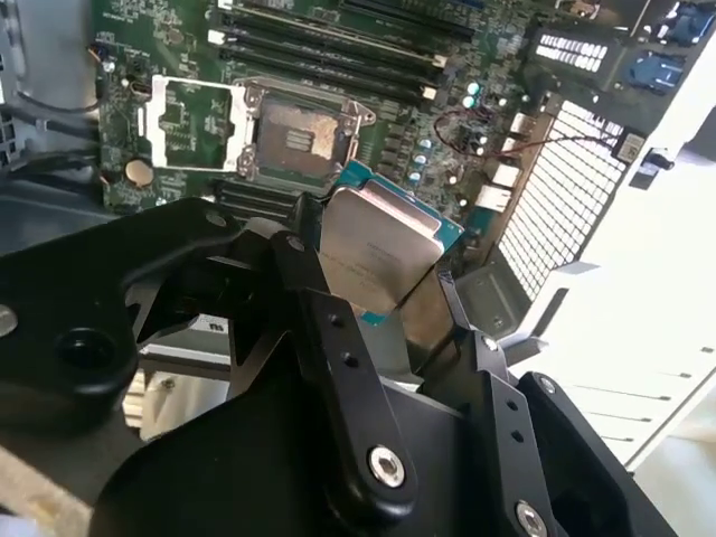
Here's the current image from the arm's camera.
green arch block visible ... No.
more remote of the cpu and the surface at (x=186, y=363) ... The surface at (x=186, y=363).
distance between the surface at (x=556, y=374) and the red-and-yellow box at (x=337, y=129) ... Red-and-yellow box not visible.
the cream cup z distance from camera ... No cream cup visible.
